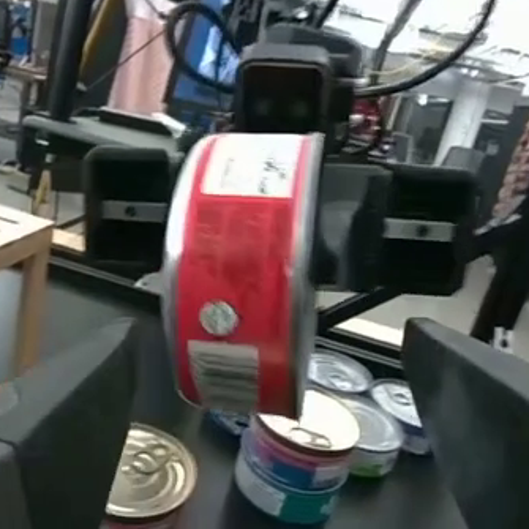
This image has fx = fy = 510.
From the camera's view, relative to the red-labelled can at 239,289, the silver lid at 157,471 is on the left.
Relative to the red-labelled can at 239,289, the silver lid at 157,471 in camera depth is farther.
In this shot, the vertical image direction of the red-labelled can at 239,289 with respect to the silver lid at 157,471 is up.
